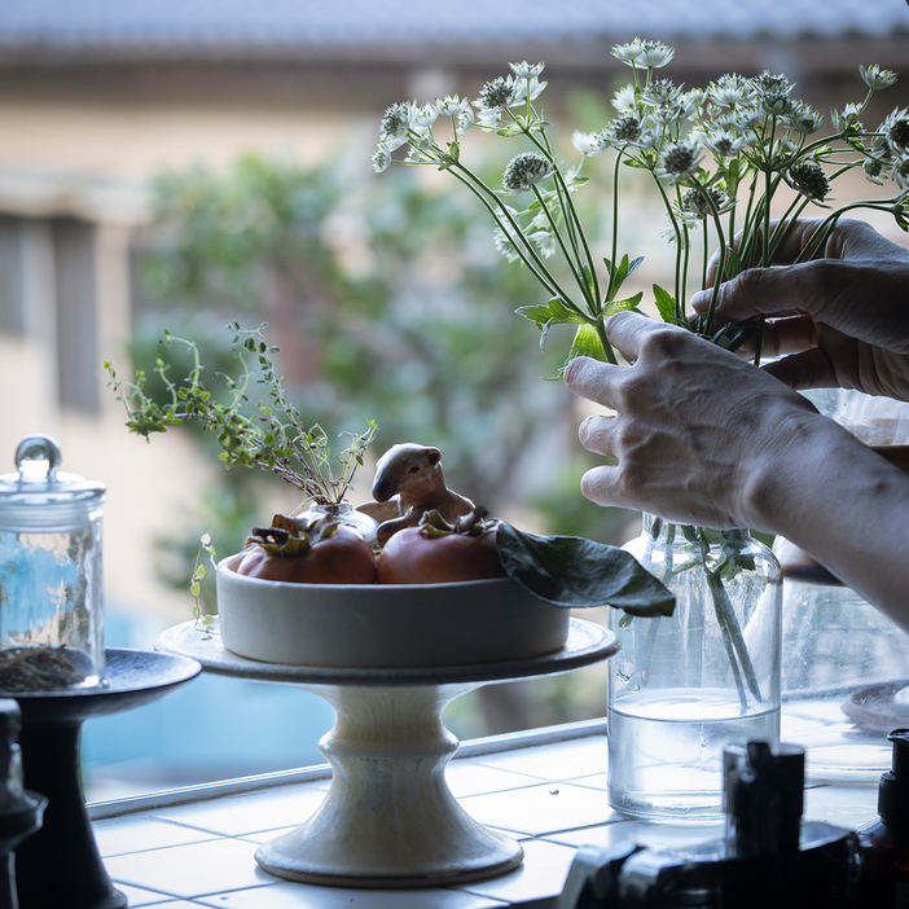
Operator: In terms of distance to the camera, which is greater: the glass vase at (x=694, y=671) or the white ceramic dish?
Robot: The glass vase
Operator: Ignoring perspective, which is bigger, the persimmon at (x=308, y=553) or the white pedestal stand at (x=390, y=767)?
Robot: The white pedestal stand
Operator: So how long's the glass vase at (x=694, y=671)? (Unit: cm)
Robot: 17.8 cm
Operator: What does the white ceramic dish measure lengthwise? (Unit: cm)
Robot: 18.1 cm
